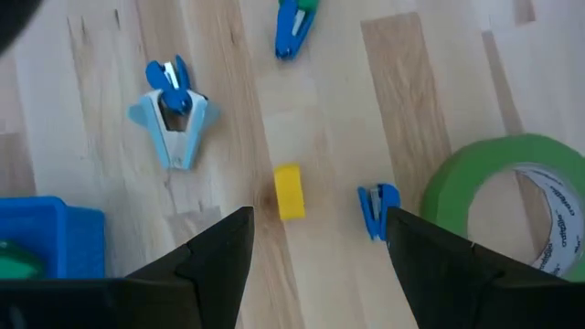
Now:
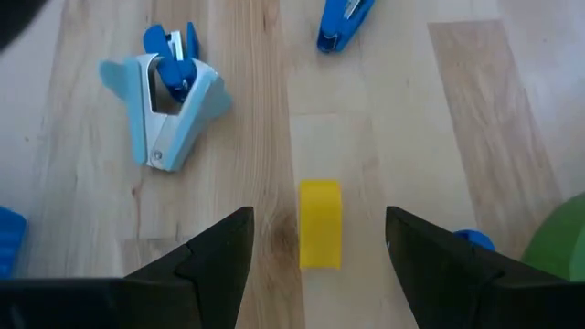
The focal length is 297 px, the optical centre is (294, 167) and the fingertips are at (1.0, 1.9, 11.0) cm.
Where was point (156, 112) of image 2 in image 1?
[170, 131]
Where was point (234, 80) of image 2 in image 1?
[217, 92]
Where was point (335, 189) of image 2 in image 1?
[296, 171]
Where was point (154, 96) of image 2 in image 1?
[165, 117]
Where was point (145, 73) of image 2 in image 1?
[156, 105]
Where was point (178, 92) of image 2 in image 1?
[180, 111]
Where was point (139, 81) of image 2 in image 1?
[153, 112]
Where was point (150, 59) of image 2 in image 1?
[157, 94]
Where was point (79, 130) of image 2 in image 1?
[116, 149]
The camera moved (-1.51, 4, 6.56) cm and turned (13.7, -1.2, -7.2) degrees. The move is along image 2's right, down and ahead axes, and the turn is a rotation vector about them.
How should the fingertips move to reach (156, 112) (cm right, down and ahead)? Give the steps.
In image 1: (170, 131)
Lens distortion: small
With the camera's turn undone = (170, 131) rotated by (-13.7, 1.2, 7.2) degrees = (179, 187)
Disparity in y = 187 - 112 = 75 px
Pixels from centre = 187 - 167 = 20 px
Depth = (focal length × move down - pixels from centre × move ahead) / disparity = (297 × 4 - 20 × 6.56) / 75 = (1188 - 131.2) / 75 = 1056.8 / 75 = 14.1 cm
Right of the camera = (x - centre x) × depth / focal length = (156 - 294) × 14.1 / 297 = -6.6 cm
Down from the camera = (y - centre y) × depth / focal length = (112 - 167) × 14.1 / 297 = -2.6 cm
Offset = (right, down, depth) - fingertips = (-6.6, -2.6, 14.1) - (1.0, 1.9, 11.0) = (-7.6, -4.5, 3.1) cm
Would the fingertips close on that exact spot? no
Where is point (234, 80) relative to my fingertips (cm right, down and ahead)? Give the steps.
In image 1: (217, 92)
Lens distortion: small
With the camera's turn undone = (217, 92) rotated by (-13.7, 1.2, 7.2) degrees = (231, 156)
Disparity in y = 156 - 80 = 76 px
Pixels from centre = 156 - 167 = -11 px
Depth = (focal length × move down - pixels from centre × move ahead) / disparity = (297 × 4 - (-11) × 6.56) / 76 = (1188 - (-72.16)) / 76 = 1260.16 / 76 = 16.6 cm
Right of the camera = (x - centre x) × depth / focal length = (234 - 294) × 16.6 / 297 = -3.4 cm
Down from the camera = (y - centre y) × depth / focal length = (80 - 167) × 16.6 / 297 = -4.9 cm
Offset = (right, down, depth) - fingertips = (-3.4, -4.9, 16.6) - (1.0, 1.9, 11.0) = (-4.4, -6.8, 5.6) cm
Would the fingertips close on that exact spot? no
